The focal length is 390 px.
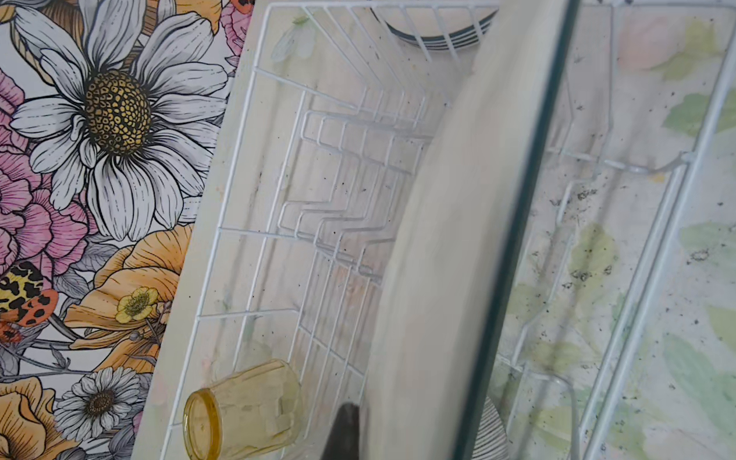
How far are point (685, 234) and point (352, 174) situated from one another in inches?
11.32

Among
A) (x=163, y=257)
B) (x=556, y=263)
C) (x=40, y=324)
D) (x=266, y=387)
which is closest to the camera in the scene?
(x=556, y=263)

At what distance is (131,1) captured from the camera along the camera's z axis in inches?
18.51

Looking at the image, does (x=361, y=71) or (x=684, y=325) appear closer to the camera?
(x=684, y=325)

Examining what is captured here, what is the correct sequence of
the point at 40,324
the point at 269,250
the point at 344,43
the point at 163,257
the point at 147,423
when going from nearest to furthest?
1. the point at 344,43
2. the point at 269,250
3. the point at 40,324
4. the point at 163,257
5. the point at 147,423

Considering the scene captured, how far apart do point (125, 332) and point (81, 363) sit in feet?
0.216

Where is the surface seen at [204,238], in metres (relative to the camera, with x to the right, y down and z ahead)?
(-0.248, 0.010, 0.602)

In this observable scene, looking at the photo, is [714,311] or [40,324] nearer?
[714,311]

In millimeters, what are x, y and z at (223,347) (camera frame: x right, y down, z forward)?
(-200, 149, 556)

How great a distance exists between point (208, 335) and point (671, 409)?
0.536 m

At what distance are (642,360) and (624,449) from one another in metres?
0.057

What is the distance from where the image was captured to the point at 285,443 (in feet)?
1.360

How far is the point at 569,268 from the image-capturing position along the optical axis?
289mm

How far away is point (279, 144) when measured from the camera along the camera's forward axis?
1.645 feet

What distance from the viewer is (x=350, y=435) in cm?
8.4

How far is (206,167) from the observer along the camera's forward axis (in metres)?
0.630

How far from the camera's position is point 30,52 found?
42.6 centimetres

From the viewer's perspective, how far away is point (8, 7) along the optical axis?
40.0 centimetres

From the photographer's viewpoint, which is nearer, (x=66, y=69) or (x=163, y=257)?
(x=66, y=69)

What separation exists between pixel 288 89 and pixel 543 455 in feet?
1.452

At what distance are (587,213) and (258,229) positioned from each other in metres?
0.385

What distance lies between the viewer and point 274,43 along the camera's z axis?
1.688ft

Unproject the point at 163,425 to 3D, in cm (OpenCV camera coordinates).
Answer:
(-32.3, 28.8, 64.7)
